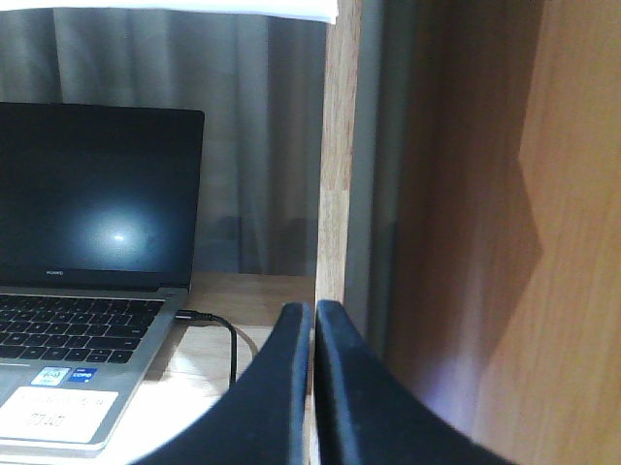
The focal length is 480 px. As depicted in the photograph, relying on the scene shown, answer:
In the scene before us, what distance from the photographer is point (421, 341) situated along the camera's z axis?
641 millimetres

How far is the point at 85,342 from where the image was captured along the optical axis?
447mm

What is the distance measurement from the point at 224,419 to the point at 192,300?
1.655 feet

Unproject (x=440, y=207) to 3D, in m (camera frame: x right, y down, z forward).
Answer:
(0.150, -0.009, 0.550)

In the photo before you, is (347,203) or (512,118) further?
(512,118)

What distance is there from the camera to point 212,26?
2.046 ft

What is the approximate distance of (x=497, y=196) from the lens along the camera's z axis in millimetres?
405

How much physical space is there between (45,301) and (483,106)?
0.481 m

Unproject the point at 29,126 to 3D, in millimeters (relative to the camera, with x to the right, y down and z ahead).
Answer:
(-332, -106, 580)

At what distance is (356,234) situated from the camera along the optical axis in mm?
728

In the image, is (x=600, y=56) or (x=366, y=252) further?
(x=366, y=252)

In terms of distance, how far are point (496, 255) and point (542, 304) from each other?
0.066 meters

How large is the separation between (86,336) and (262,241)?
1.012 ft

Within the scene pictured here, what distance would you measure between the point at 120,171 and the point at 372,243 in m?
0.362

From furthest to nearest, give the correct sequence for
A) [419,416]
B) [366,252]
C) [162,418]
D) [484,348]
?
[366,252] → [484,348] → [162,418] → [419,416]

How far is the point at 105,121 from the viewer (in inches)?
22.79

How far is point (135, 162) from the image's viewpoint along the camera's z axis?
0.568m

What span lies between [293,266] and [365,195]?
0.522 ft

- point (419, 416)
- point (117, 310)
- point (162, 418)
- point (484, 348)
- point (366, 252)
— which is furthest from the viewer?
point (366, 252)

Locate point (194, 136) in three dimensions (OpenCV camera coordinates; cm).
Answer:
(-13.6, -9.5, 57.6)

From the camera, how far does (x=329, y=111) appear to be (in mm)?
273

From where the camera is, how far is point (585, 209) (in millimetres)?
312

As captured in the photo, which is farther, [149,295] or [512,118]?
[149,295]
